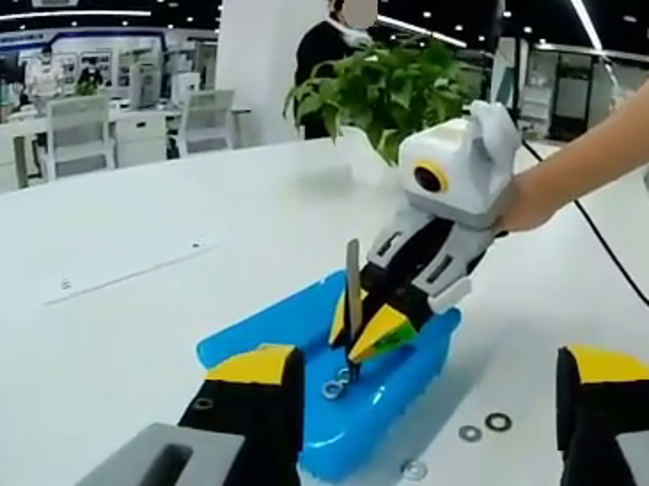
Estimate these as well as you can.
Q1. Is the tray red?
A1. No, it's blue.

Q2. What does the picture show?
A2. A hand holds a grey and white gripper with yellow-tipped jaws over a blue tray with metal washers, on a white table in an office-like room.

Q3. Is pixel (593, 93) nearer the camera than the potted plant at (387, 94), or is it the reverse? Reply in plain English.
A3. Looks like the potted plant at (387, 94).

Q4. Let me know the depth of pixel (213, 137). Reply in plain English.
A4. Pixel (213, 137) sits about 283cm away.

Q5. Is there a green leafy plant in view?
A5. Yes, at the back of the table.

